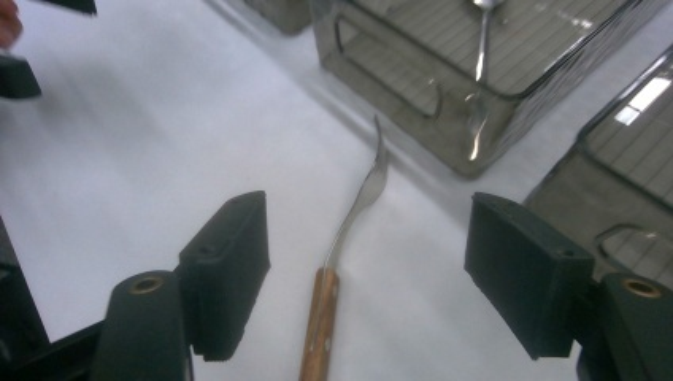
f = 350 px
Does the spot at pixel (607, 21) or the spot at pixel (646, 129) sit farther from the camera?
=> spot at pixel (646, 129)
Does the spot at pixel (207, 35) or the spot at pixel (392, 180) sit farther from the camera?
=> spot at pixel (207, 35)
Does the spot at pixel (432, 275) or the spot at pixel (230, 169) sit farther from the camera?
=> spot at pixel (230, 169)
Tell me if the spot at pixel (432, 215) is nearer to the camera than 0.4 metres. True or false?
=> true
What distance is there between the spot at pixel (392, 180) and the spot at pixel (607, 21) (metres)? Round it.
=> 0.13
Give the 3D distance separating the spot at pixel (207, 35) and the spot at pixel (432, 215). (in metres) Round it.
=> 0.24
